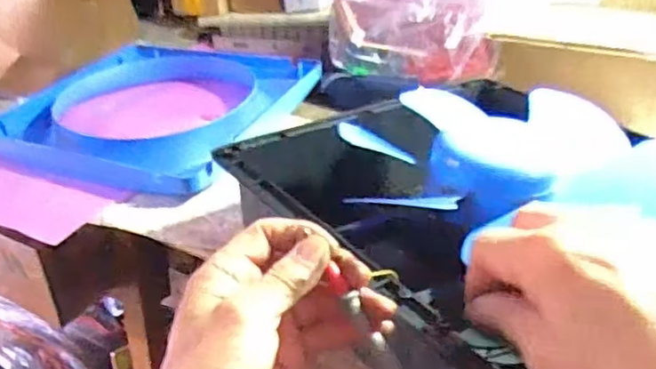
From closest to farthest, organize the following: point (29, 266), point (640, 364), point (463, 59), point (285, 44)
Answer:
point (640, 364)
point (29, 266)
point (463, 59)
point (285, 44)

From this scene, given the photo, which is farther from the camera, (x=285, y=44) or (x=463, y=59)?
(x=285, y=44)

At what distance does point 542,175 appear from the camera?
46.8cm

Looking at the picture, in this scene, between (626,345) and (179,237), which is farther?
(179,237)

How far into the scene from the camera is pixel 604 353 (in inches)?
10.17

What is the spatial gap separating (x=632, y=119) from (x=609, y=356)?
1.913 ft

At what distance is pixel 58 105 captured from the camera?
2.559ft

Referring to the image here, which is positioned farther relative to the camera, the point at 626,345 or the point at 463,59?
the point at 463,59

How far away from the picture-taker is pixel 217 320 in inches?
11.72

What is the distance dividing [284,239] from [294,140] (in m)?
0.213

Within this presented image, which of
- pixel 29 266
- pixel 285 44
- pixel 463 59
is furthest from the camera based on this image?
pixel 285 44

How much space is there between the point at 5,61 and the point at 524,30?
71.1 centimetres

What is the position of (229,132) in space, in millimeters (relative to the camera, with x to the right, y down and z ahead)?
(-120, -61, 744)

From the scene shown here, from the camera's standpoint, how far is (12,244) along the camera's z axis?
67.9 centimetres

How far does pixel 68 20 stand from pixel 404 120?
1.840ft

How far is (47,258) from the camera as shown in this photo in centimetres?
69.1

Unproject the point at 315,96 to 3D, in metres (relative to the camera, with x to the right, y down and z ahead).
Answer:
(-0.022, -0.121, 0.885)

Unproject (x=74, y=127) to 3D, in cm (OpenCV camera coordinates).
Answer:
(-32.6, -7.4, 76.7)

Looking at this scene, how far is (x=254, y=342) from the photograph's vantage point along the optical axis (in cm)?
29.8

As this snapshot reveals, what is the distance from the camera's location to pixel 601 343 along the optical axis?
259 millimetres

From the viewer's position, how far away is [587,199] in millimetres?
469

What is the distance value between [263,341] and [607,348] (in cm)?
14.7

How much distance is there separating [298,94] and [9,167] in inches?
14.78
